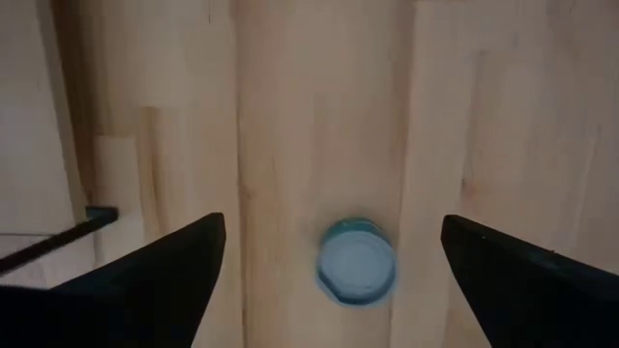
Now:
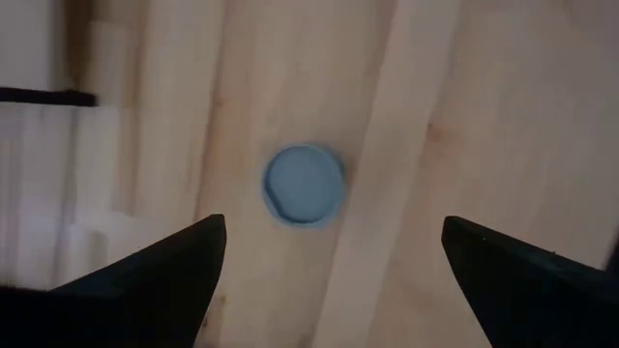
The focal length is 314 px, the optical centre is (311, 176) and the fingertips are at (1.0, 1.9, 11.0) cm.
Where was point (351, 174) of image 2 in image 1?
[396, 242]
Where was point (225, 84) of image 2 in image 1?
[251, 174]
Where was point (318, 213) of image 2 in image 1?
[377, 290]
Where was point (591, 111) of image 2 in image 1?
out of view
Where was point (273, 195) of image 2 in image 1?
[330, 284]
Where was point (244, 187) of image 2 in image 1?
[291, 274]
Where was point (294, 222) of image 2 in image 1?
[354, 304]
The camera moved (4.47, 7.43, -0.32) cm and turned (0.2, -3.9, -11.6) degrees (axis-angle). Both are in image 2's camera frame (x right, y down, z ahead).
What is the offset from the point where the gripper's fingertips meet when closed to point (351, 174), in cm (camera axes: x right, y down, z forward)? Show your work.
Same point in image 1: (396, 242)
Lens distortion: small
Corrected for the turn = (396, 242) rotated by (-0.2, 3.9, 11.6) degrees = (404, 263)
Shift in y = 263 - 174 = 89 px
Pixels from centre = 263 - 176 = 87 px
Depth = (focal length × move down - pixels from centre × move ahead) / shift = (314 × 7.43 - 87 × (-0.32)) / 89 = (2333.02 - (-27.84)) / 89 = 2360.86 / 89 = 26.5 cm
Right of the camera = (x - centre x) × depth / focal length = (351 - 311) × 26.5 / 314 = 3.4 cm
Down from the camera = (y - centre y) × depth / focal length = (174 - 176) × 26.5 / 314 = -0.2 cm
From the fingertips = (right, down, depth) - fingertips = (3.4, -0.2, 26.5) - (1.0, 1.9, 11.0) = (2.4, -2.1, 15.5) cm
Is that point where the fingertips would close? no
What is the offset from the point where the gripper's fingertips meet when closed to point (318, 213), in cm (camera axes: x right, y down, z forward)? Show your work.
Same point in image 1: (377, 290)
Lens distortion: small
Corrected for the turn = (377, 290) rotated by (-0.2, 3.9, 11.6) degrees = (375, 306)
Shift in y = 306 - 213 = 93 px
Pixels from centre = 306 - 176 = 130 px
Depth = (focal length × move down - pixels from centre × move ahead) / shift = (314 × 7.43 - 130 × (-0.32)) / 93 = (2333.02 - (-41.6)) / 93 = 2374.62 / 93 = 25.5 cm
Right of the camera = (x - centre x) × depth / focal length = (318 - 311) × 25.5 / 314 = 0.6 cm
Down from the camera = (y - centre y) × depth / focal length = (213 - 176) × 25.5 / 314 = 3.0 cm
From the fingertips = (right, down, depth) - fingertips = (0.6, 3.0, 25.5) - (1.0, 1.9, 11.0) = (-0.4, 1.1, 14.5) cm
Is that point where the fingertips would close? no
